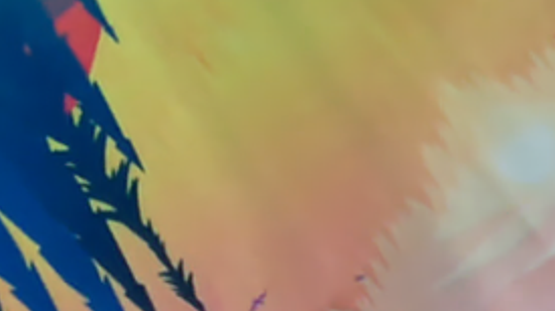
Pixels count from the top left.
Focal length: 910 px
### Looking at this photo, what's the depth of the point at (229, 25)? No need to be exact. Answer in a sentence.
The range from the camera to the point at (229, 25) is 12 in.

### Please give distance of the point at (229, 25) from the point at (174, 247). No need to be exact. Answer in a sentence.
The point at (229, 25) and the point at (174, 247) sit about 3 in from each other.

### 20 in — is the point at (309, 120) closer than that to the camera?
Yes.

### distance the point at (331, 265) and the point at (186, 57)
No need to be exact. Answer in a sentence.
The straight-line distance between the point at (331, 265) and the point at (186, 57) is 3 in.

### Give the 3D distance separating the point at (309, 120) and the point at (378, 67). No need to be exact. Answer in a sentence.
The straight-line distance between the point at (309, 120) and the point at (378, 67) is 1 in.

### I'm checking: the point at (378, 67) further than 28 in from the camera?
No.

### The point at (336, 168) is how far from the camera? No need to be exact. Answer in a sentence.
The photo places the point at (336, 168) at a depth of 12 in.

